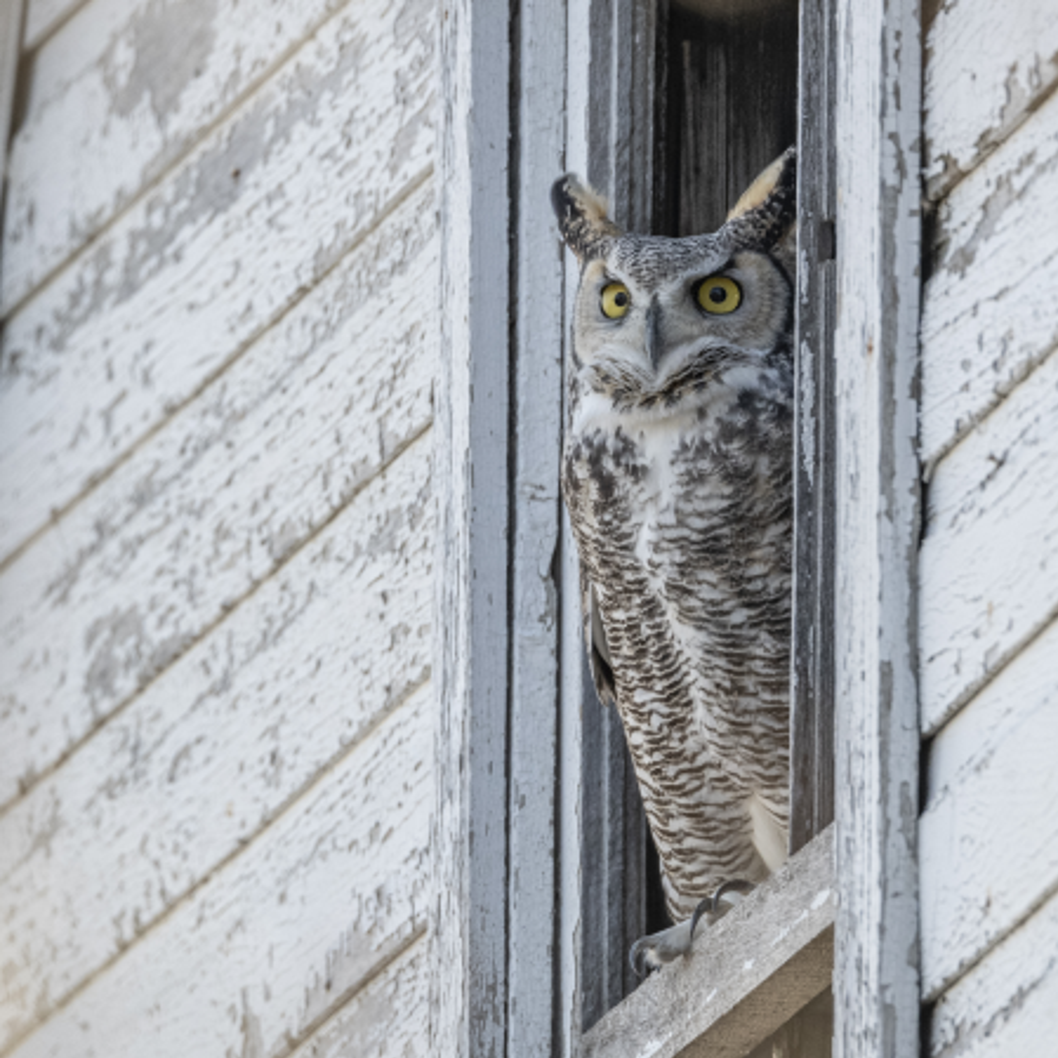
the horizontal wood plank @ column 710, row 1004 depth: 1.8 meters.
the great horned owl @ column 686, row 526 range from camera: 2.0 meters.
